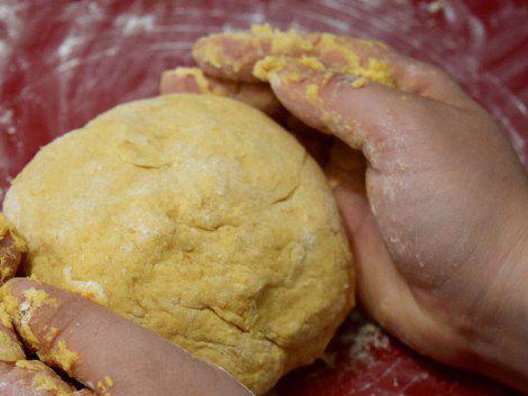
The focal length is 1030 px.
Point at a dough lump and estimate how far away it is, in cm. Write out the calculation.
Location: (192, 230)
Endpoints: (34, 158), (351, 304)
Size in pixels = √((351 - 34)² + (304 - 158)²) = 349 px
Physical size ≈ 14.0 cm
Distance from the camera = focal length × physical size / size in pixels = 1030 × 14.0 / 349 = 41.3 cm
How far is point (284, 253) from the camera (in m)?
0.419
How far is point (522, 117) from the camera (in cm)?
54.4
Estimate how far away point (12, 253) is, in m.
0.404
